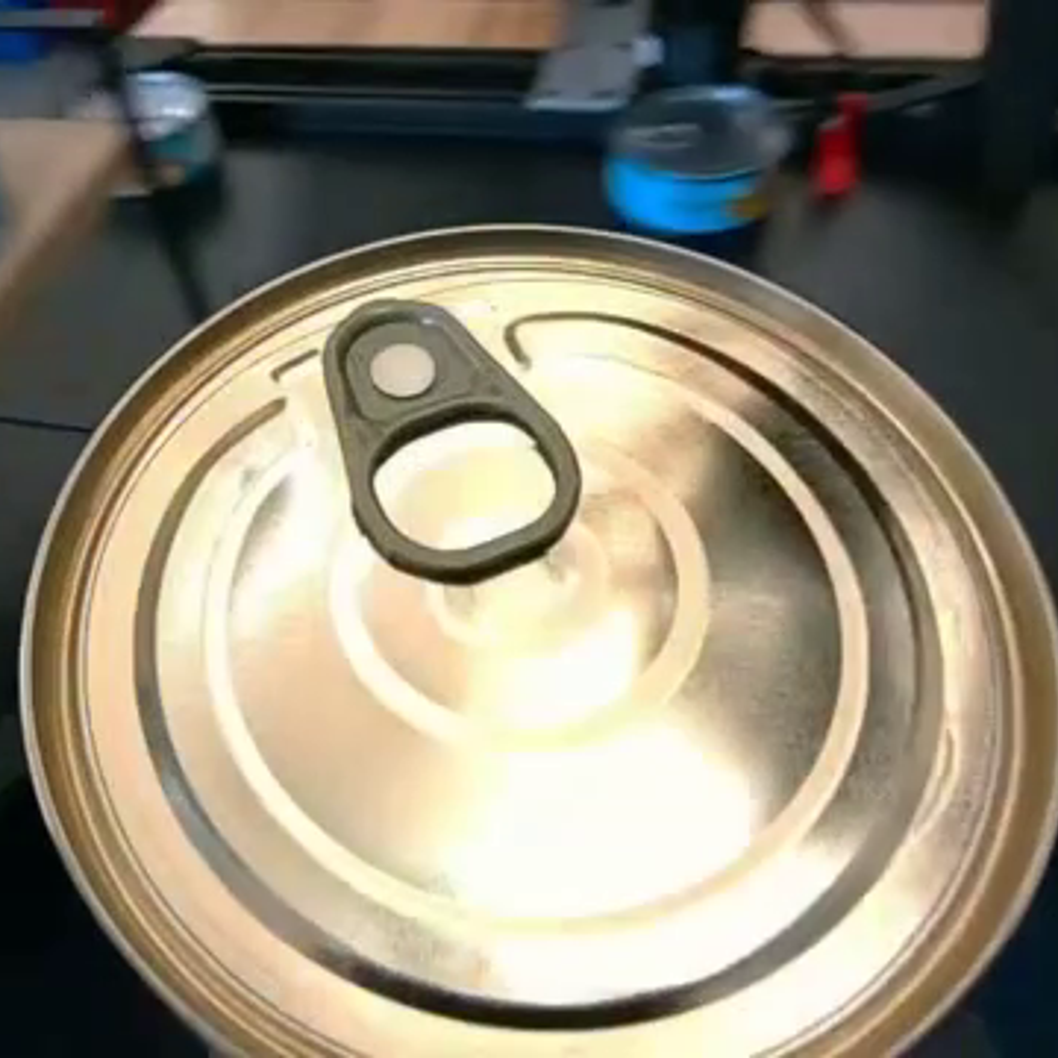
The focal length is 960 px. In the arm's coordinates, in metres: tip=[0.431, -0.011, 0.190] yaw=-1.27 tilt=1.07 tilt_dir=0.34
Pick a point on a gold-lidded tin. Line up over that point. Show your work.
Gold-lidded tin: at (545, 636)
Where the gripper would land: (516, 703)
Error right in the image ≈ 0.002 m
Error up in the image ≈ -0.013 m (measured in the arm's xy plane; from this camera angle, the point appears above the landing spot)
Image right, in the arm's axes = (cos(yaw), sin(yaw)) = (cos(-1.27), sin(-1.27)) = (0.296, -0.955)
Image up, in the arm's axes = (-sin(yaw), cos(yaw)) = (0.955, 0.296)
Move = error right * image right + error up * image up = 0.002 * (0.296, -0.955) + (-0.013) * (0.955, 0.296) = (-0.012, -0.006) m
Goal = tip + move = (0.431, -0.011) + (-0.012, -0.006) = (0.419, -0.017) m
Length of the move = sqrt((-0.012)^2 + (-0.006)^2) = 0.013 m
Lined up before the move (within 0.02 m)? 0.013 < 0.02, so yes
